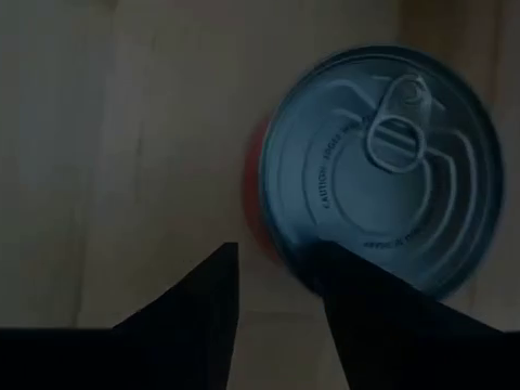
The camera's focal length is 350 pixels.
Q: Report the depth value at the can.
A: About 4 inches.
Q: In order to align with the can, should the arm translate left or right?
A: Right.
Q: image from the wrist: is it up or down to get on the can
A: Up.
